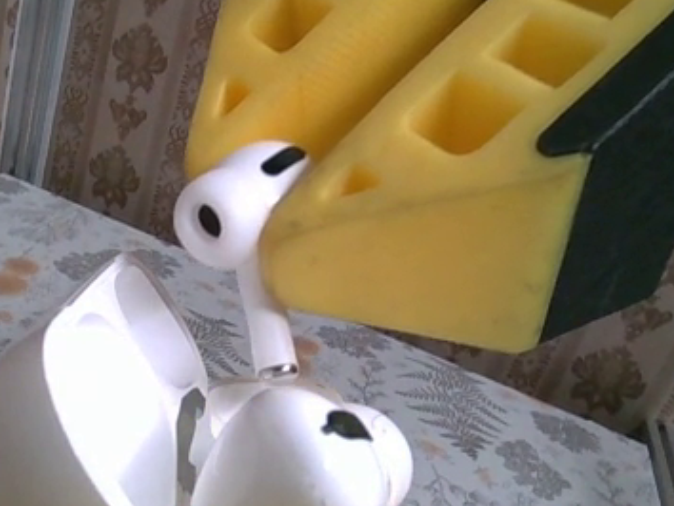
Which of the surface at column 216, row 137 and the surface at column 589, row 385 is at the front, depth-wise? the surface at column 216, row 137
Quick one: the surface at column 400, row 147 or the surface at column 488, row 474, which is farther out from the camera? the surface at column 488, row 474
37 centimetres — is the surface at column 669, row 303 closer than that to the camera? no
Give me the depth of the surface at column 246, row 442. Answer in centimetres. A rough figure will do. 6 centimetres
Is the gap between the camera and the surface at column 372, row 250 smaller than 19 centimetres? yes
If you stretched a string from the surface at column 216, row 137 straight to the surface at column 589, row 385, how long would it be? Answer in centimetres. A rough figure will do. 70 centimetres
